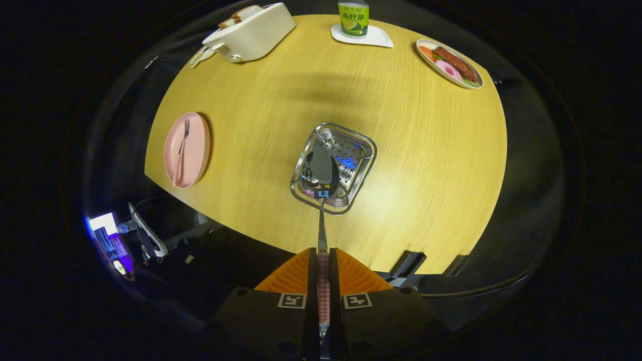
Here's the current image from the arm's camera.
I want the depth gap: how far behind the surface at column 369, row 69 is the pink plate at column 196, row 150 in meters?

0.065 m

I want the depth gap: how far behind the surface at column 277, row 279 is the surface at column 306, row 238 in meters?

0.204 m

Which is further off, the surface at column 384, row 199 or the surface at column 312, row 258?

the surface at column 384, row 199

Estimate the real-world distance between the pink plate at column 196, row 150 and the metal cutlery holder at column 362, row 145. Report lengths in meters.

0.364 m

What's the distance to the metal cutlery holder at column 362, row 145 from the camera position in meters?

0.247 m

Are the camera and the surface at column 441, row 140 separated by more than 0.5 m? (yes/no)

no

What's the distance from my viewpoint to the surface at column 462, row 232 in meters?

0.250 m

